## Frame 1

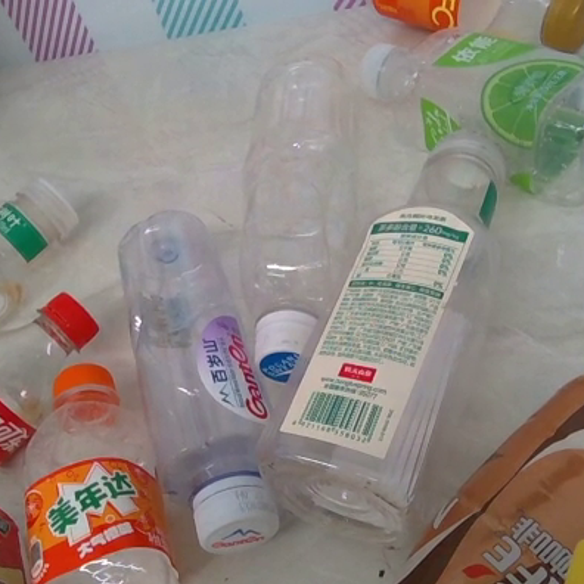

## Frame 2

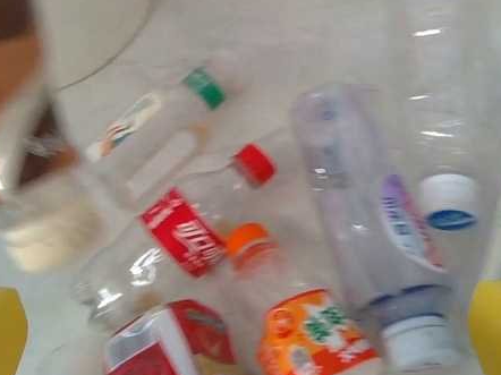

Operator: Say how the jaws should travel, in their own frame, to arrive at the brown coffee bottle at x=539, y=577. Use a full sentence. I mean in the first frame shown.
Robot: Along the gripper's own axes, the brown coffee bottle at x=539, y=577 is offset from the fingertips by 7.4 centimetres to the right, 5.4 centimetres down and 4.9 centimetres forward.
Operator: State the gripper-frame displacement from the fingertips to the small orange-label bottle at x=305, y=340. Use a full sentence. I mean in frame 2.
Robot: Measured from the fingertips in the gripper frame, the small orange-label bottle at x=305, y=340 lies 3.0 centimetres to the right, 10.4 centimetres down and 7.8 centimetres forward.
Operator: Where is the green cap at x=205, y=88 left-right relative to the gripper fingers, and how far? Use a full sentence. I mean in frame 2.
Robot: The side offset from the fingertips to the green cap at x=205, y=88 works out to 3.0 centimetres to the left.
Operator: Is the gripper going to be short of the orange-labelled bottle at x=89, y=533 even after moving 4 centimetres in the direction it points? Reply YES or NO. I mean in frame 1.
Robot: YES
